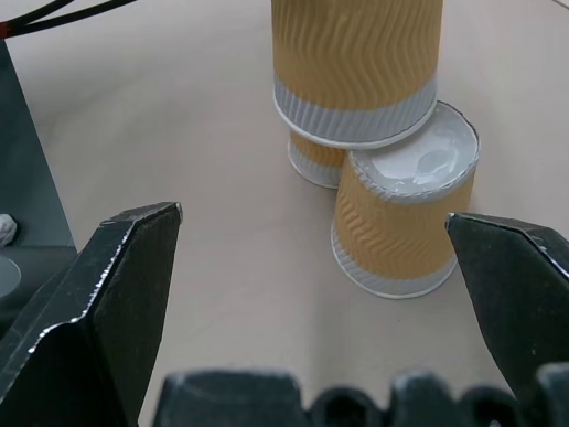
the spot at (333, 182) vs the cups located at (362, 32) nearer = The cups located at (362, 32)
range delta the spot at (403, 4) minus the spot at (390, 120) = -3.1 cm
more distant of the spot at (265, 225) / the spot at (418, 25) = The spot at (265, 225)
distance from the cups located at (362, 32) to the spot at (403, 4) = 1.5 cm
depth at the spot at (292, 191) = 26.5 cm
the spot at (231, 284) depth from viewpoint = 23.8 cm
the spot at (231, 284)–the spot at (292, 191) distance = 6.8 cm
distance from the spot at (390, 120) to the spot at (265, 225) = 11.2 cm
